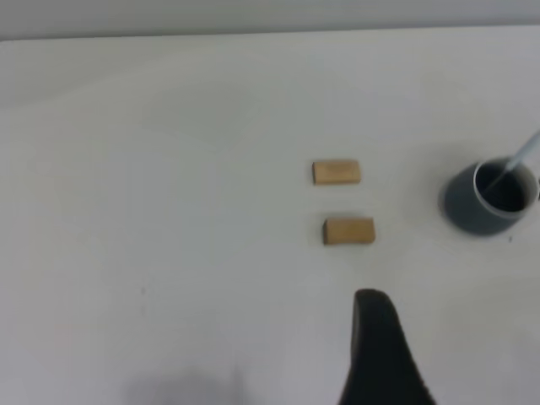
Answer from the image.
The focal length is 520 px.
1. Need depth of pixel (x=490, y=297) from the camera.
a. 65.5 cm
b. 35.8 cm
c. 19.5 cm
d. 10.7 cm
a.
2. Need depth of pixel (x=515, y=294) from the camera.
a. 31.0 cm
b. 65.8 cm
b.
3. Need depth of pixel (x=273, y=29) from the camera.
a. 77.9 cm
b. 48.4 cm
a.
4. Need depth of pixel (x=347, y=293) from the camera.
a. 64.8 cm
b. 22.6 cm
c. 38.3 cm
a.
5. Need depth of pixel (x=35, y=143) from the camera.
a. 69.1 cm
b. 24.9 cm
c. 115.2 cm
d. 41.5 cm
a.
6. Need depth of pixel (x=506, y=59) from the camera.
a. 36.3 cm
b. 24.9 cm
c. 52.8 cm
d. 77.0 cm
d.
